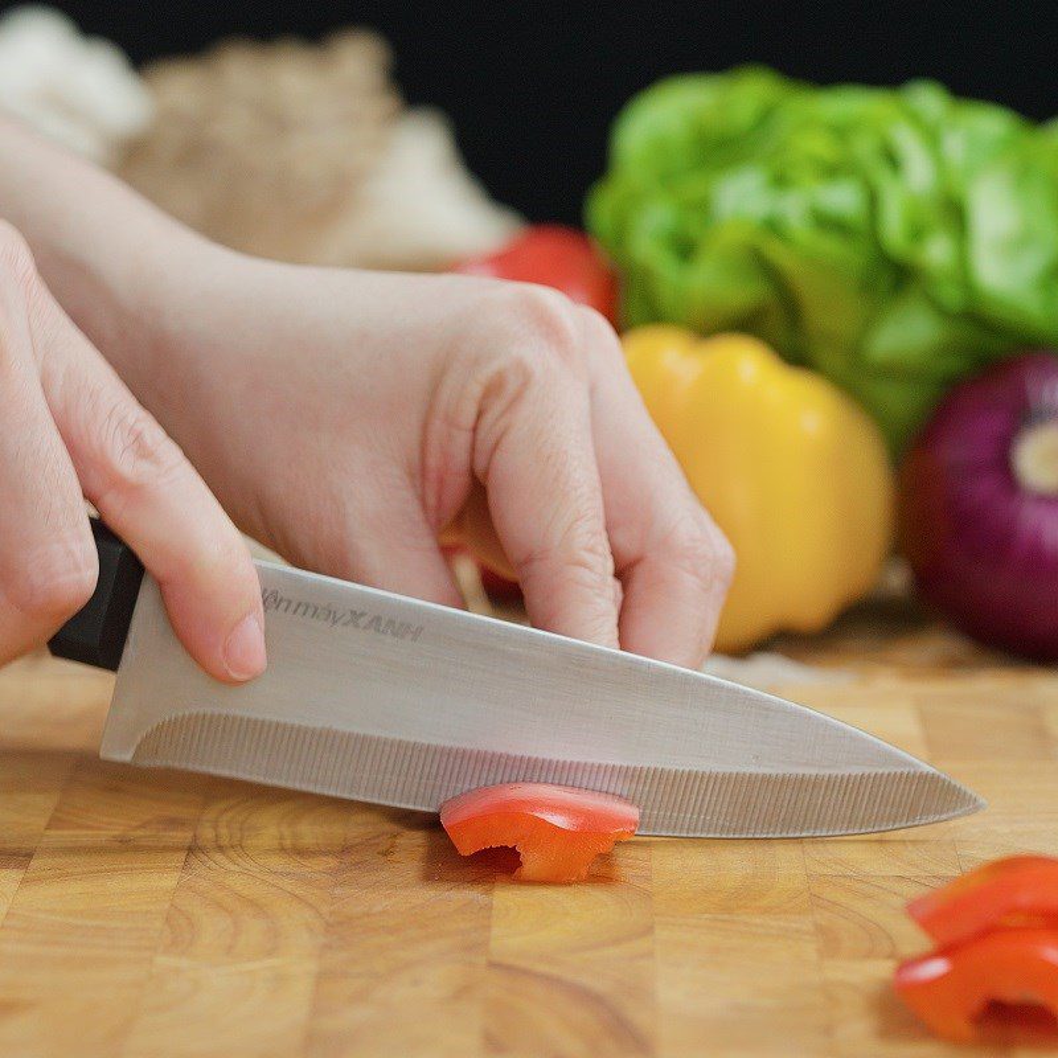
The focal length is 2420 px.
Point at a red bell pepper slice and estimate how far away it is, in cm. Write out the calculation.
Location: (538, 825)
Edge pixels: (441, 820), (634, 831)
Size in pixels = sqrt((634 - 441)^2 + (831 - 820)^2) = 193 px
Physical size: about 3.8 cm
Depth = focal length * physical size / size in pixels = 2420 * 3.8 / 193 = 47.6 cm
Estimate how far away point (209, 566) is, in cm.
46.6
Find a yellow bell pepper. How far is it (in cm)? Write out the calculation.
Location: (771, 475)
Edge pixels: (679, 327), (843, 607)
Size in pixels = sqrt((843 - 679)^2 + (607 - 327)^2) = 324 px
Physical size: about 8.7 cm
Depth = focal length * physical size / size in pixels = 2420 * 8.7 / 324 = 65.0 cm
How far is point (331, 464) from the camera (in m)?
0.521
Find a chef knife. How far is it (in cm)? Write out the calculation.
Location: (479, 712)
Edge pixels: (56, 646), (975, 798)
Size in pixels = sqrt((975 - 56)^2 + (798 - 646)^2) = 931 px
Physical size: about 18.6 cm
Depth = focal length * physical size / size in pixels = 2420 * 18.6 / 931 = 48.3 cm
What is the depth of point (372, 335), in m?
0.523
